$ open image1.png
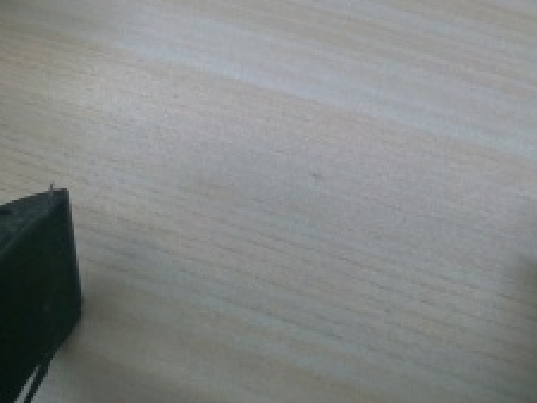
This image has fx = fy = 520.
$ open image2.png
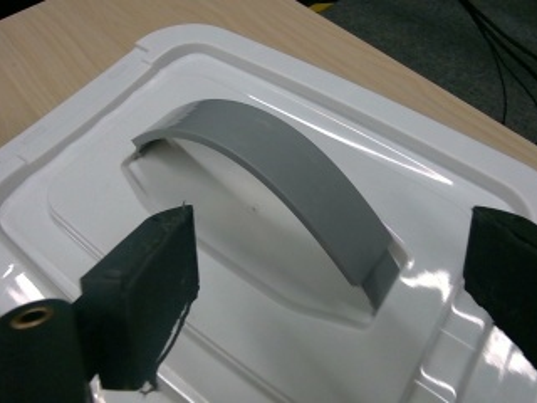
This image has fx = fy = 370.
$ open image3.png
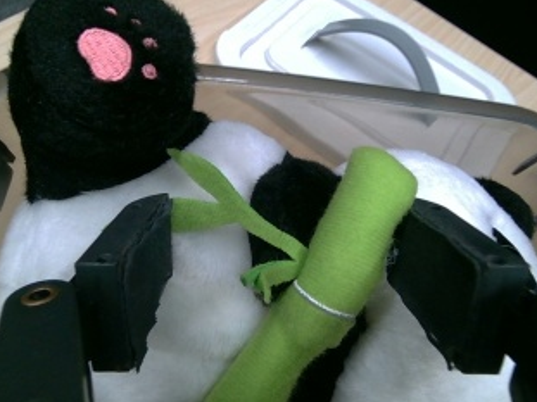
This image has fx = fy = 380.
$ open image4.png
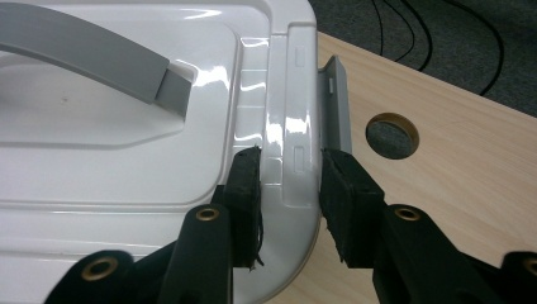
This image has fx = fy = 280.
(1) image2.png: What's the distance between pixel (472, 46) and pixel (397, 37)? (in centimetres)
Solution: Approx. 28.1 centimetres
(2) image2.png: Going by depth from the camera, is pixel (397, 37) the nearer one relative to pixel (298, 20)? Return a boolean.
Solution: False
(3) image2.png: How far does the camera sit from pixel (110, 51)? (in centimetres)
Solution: Approx. 42.0 centimetres
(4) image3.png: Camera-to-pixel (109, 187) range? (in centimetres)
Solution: Approx. 10.7 centimetres
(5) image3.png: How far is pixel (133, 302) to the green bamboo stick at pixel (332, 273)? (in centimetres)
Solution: Approx. 4.5 centimetres
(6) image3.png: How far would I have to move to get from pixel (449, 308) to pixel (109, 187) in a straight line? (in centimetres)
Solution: Approx. 9.2 centimetres
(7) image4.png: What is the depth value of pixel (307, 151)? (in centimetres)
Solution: Approx. 11.8 centimetres
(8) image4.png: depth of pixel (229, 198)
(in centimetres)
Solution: Approx. 7.6 centimetres
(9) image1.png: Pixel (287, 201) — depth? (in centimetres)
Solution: Approx. 10.7 centimetres
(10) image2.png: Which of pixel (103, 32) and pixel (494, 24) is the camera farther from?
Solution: Pixel (494, 24)
